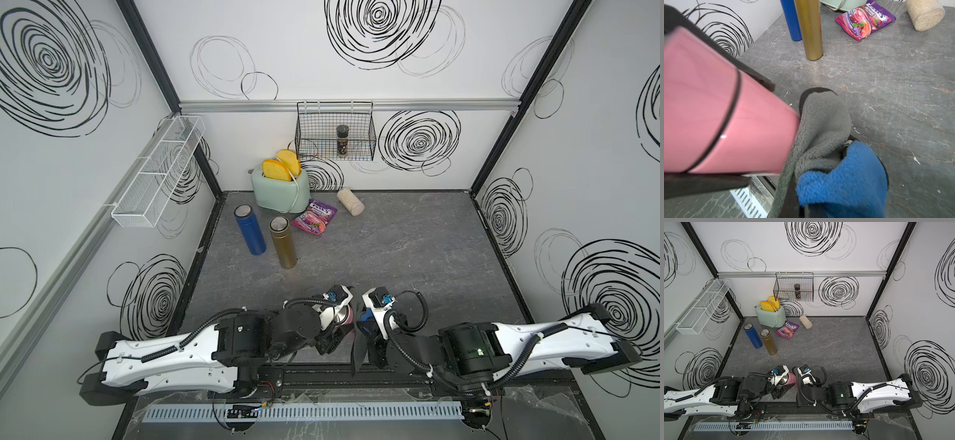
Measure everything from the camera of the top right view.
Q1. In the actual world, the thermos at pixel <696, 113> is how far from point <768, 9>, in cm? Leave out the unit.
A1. 77.8

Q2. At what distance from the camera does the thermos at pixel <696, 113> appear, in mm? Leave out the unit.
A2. 44

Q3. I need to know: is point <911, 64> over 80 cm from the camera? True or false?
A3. false

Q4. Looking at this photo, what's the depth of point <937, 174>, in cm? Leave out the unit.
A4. 26.5

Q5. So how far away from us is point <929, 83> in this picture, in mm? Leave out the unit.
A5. 346

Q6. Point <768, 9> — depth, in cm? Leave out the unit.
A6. 62.3

